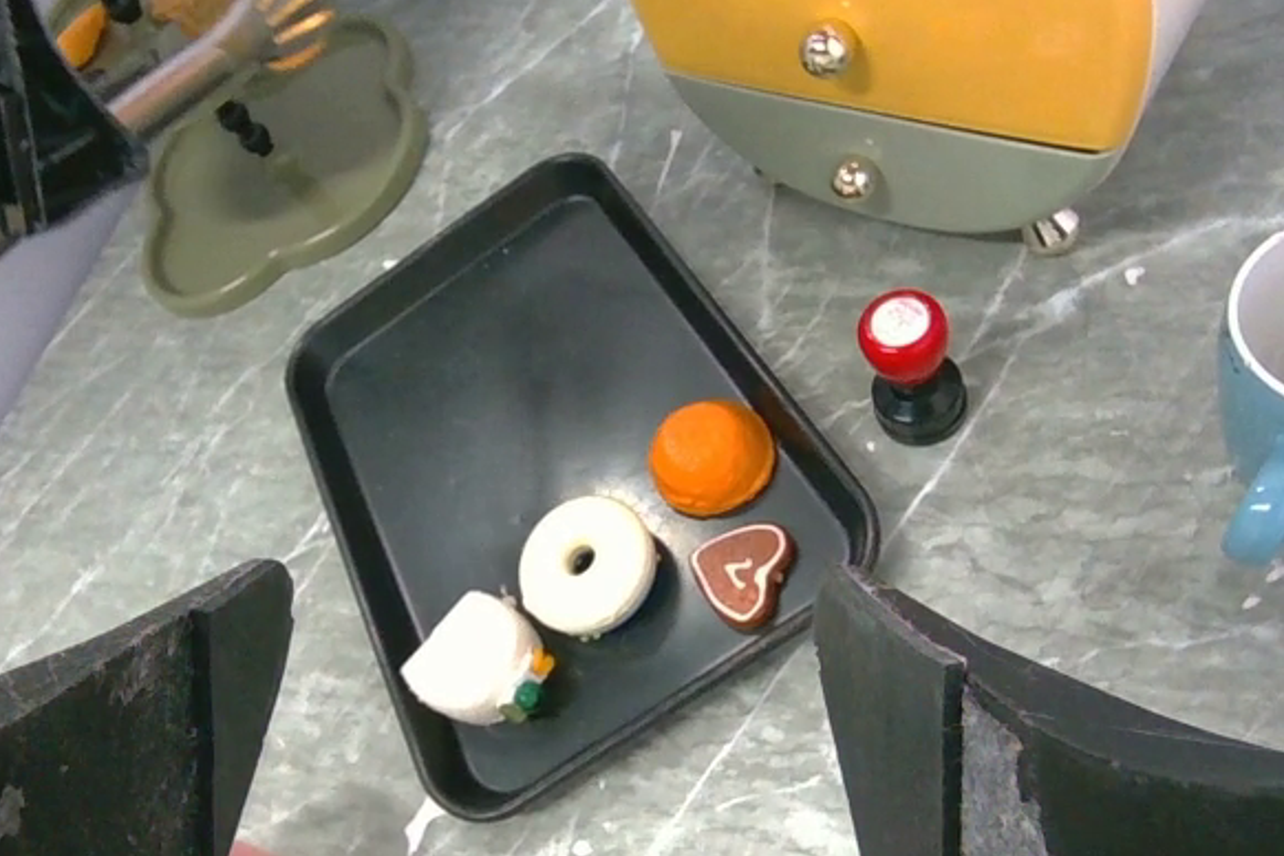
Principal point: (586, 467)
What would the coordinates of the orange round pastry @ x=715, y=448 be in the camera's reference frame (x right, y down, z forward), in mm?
(62, -9, 457)
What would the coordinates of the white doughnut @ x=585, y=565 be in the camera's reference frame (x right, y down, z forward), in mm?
(0, 48, 468)
